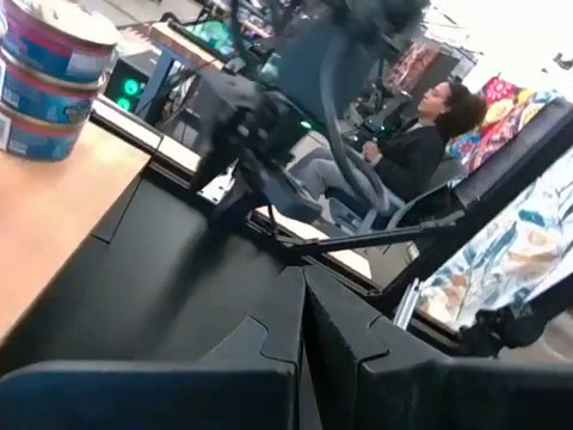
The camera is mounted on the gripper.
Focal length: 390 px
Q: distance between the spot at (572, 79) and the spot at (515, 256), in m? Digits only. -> 2.0
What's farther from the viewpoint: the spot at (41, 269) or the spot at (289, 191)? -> spot at (289, 191)
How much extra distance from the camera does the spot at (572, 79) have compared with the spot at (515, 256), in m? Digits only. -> 0.9
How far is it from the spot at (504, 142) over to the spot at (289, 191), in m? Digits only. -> 3.5
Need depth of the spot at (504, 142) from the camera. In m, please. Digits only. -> 3.2
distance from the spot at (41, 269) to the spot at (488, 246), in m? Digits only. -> 3.1
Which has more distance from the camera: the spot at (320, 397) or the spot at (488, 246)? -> spot at (488, 246)
